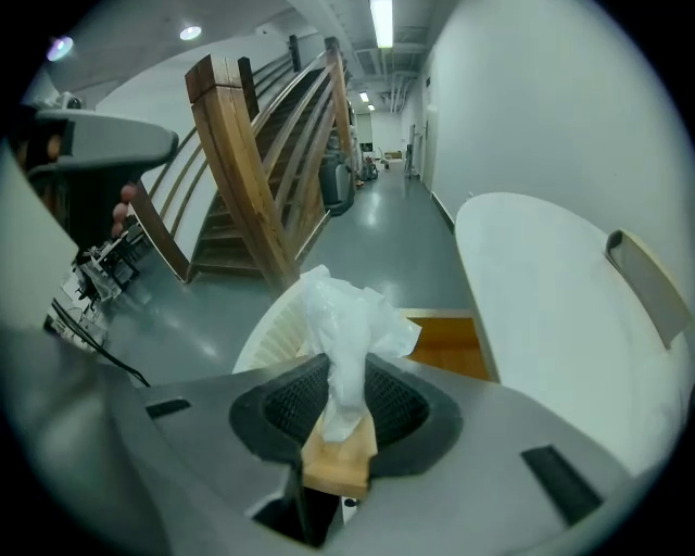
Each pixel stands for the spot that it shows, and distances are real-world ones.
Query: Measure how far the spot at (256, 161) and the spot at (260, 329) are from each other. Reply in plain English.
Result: The distance is about 733mm.
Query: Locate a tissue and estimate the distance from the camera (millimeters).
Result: (342, 320), 102mm
